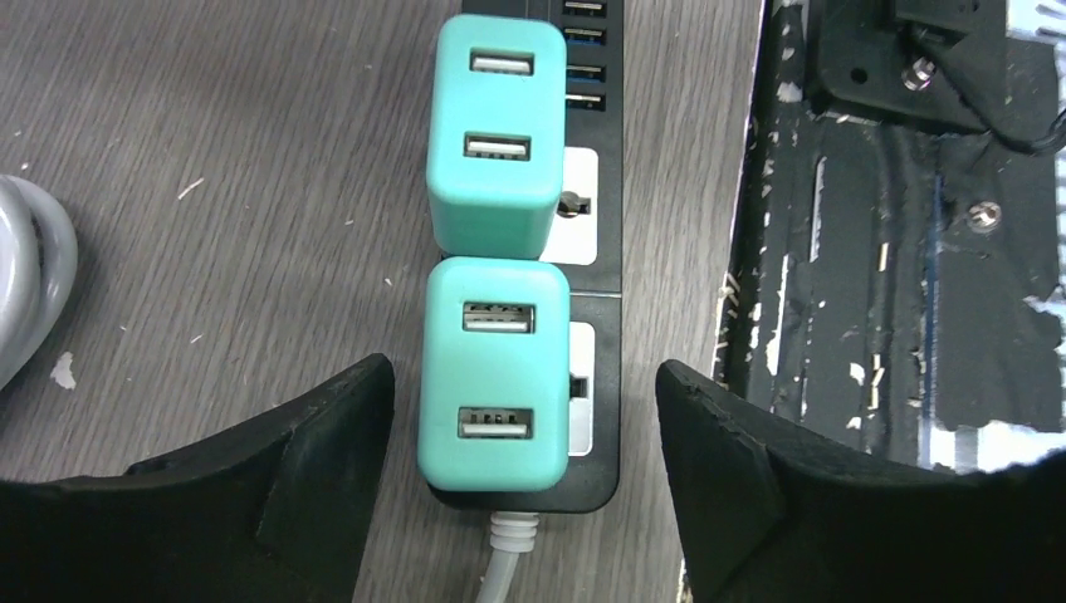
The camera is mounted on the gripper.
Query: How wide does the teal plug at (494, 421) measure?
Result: 25 mm
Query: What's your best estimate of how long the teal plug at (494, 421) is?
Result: 39 mm
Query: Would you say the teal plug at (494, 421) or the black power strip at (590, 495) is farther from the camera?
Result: the black power strip
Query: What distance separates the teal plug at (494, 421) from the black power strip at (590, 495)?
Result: 50 mm
